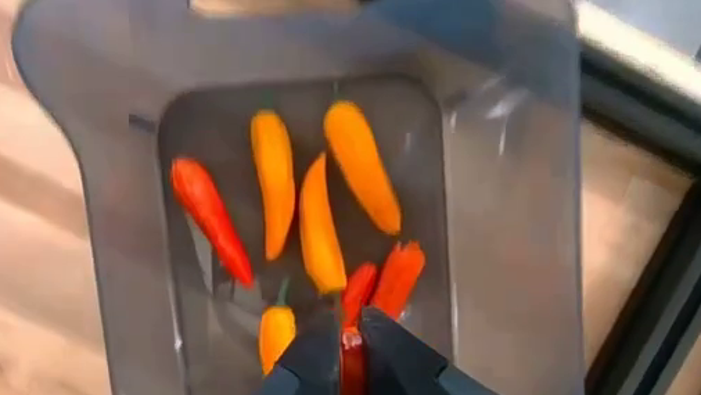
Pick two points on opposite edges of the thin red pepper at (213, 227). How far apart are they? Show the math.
Real size ≈ 5.6 cm
Edge pixels: (179, 158), (241, 282)
Size in pixels = √((241 − 179)² + (282 − 158)²) = 139 px
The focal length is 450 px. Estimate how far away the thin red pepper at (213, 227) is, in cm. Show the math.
Distance = focal length × real size ÷ size in pixels = 450 × 5.6 ÷ 139 = 18.1 cm
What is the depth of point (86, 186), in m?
0.190
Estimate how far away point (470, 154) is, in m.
0.194
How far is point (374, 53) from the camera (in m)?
0.188
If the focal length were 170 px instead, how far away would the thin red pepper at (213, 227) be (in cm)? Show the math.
Distance = focal length × real size ÷ size in pixels = 170 × 5.6 ÷ 139 = 6.8 cm
